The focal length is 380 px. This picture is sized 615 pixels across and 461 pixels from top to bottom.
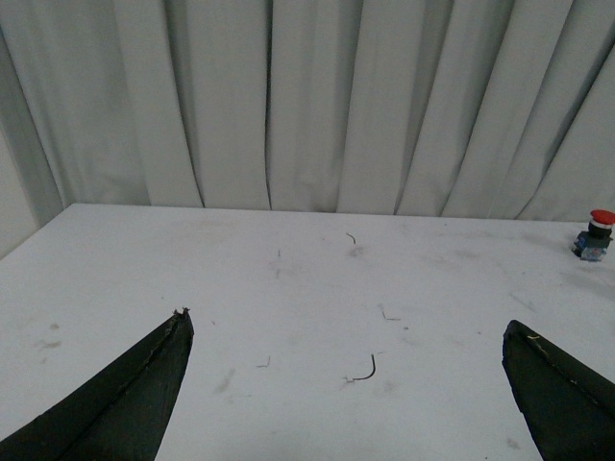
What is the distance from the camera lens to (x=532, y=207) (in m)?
0.688

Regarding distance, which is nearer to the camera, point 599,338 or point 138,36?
point 599,338

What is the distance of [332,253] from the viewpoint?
0.590 m

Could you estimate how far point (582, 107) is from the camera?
57.1 centimetres

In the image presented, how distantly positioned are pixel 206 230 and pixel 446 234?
405mm

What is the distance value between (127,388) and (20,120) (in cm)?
68.4

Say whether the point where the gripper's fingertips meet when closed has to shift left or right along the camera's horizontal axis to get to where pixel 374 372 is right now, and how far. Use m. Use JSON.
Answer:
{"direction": "right", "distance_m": 0.060}

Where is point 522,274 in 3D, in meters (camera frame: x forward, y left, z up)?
(0.564, -0.317, -0.056)

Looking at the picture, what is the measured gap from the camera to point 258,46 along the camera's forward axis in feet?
1.731

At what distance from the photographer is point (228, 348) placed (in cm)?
42.2

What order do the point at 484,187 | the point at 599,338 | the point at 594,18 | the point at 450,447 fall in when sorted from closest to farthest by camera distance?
1. the point at 450,447
2. the point at 599,338
3. the point at 594,18
4. the point at 484,187

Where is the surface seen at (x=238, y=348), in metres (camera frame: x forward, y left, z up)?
(0.422, 0.076, -0.123)

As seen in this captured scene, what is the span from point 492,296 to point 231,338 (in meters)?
0.349

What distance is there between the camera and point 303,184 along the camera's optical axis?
2.174 ft

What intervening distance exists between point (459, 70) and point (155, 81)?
43.9 centimetres

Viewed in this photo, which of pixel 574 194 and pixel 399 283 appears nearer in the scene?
pixel 399 283

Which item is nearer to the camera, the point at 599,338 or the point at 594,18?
the point at 599,338

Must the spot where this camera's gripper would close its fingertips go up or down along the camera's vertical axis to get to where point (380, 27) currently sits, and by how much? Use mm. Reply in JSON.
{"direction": "up", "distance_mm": 298}

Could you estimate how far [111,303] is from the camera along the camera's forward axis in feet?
1.572

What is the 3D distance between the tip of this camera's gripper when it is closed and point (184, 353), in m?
0.041

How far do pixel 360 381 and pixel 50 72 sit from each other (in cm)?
60.6

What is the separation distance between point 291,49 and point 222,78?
10.8 centimetres

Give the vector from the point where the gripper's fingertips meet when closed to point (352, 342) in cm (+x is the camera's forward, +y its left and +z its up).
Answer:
(33.5, -4.1, -10.0)

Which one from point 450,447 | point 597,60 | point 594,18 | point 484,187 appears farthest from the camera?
point 484,187

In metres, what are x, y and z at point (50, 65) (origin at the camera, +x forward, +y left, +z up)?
(0.552, 0.375, 0.248)

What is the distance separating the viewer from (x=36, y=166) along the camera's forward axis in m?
0.619

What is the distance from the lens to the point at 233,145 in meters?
0.618
